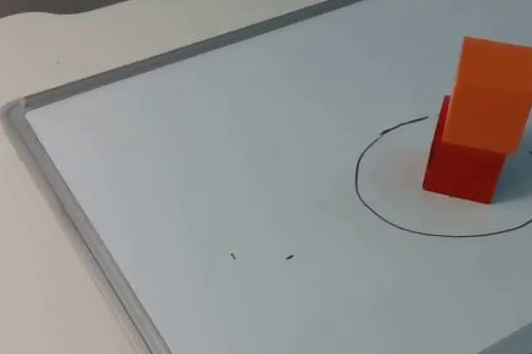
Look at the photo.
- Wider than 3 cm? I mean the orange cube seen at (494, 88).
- yep
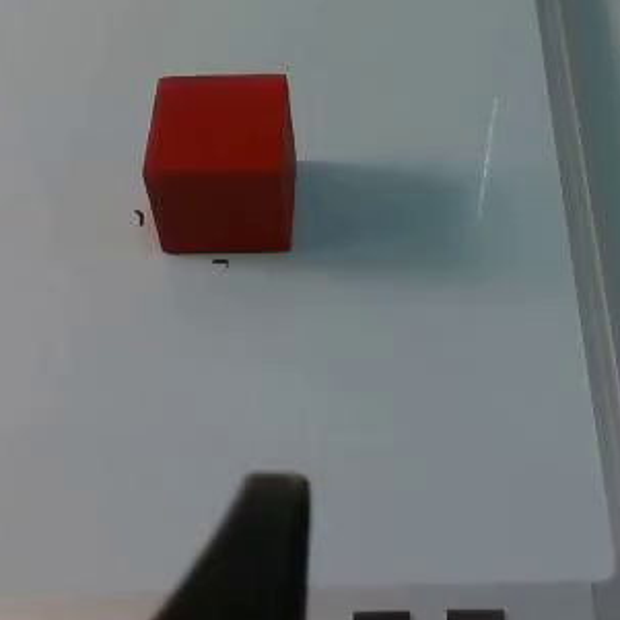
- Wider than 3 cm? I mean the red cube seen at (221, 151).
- yep
